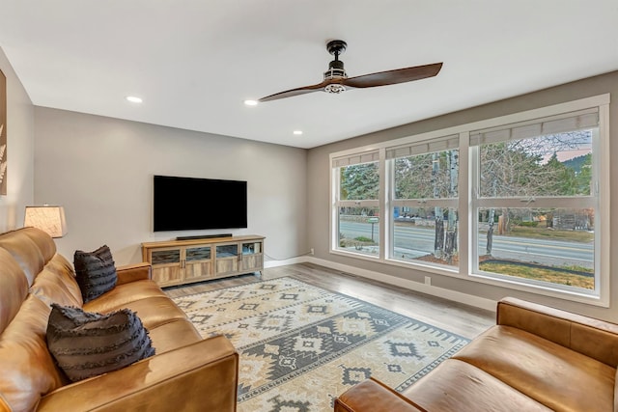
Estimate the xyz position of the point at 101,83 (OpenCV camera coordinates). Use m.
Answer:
(-1.96, -1.16, 2.69)

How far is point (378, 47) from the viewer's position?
2.08 m

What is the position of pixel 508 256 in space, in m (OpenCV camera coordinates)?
(2.24, 0.56, 3.18)

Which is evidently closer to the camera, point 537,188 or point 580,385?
point 580,385

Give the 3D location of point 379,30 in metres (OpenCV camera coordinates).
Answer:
(0.47, -1.17, 1.88)

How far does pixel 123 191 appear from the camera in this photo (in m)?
3.86

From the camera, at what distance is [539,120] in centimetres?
285

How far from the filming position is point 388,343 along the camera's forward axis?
240 centimetres

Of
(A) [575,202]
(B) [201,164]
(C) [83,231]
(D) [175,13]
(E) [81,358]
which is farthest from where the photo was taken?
(B) [201,164]

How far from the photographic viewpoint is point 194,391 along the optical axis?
3.43 feet

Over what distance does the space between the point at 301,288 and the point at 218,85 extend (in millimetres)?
2729

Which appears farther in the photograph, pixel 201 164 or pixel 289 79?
pixel 201 164

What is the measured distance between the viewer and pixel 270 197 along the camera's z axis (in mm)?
5297

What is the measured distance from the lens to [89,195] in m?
3.63

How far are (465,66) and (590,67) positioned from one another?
1.04 metres

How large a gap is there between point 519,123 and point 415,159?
4.23 feet

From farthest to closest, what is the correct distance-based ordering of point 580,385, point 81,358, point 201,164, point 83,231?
point 201,164
point 83,231
point 580,385
point 81,358

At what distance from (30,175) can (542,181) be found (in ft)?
18.0

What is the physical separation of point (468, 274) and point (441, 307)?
0.53 meters

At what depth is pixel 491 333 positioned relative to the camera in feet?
5.37

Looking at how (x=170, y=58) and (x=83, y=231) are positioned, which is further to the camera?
(x=83, y=231)

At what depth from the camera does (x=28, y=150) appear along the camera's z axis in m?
3.03

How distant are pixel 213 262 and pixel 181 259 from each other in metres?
0.47
